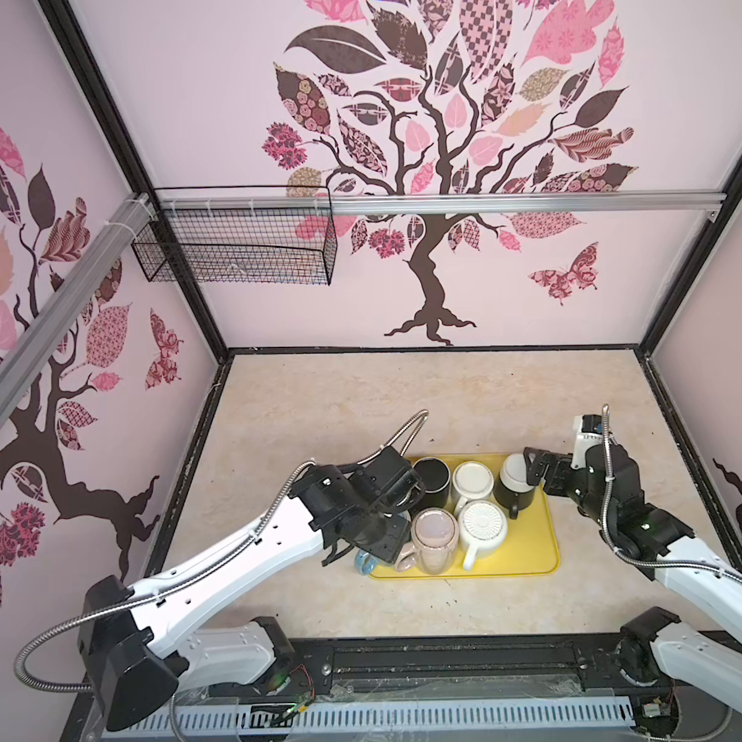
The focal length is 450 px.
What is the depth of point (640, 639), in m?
0.66
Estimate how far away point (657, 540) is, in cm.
57.3
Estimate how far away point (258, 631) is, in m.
0.64
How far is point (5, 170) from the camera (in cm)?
61.4
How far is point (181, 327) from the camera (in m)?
1.09
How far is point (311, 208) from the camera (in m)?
0.93
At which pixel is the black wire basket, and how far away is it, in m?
(191, 233), 0.966 m
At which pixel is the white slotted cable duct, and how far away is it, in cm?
(373, 715), 71.6 cm
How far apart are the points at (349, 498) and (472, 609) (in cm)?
44.2
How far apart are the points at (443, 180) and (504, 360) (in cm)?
50.0
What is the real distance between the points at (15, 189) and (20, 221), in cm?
4.2
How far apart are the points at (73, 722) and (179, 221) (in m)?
0.92
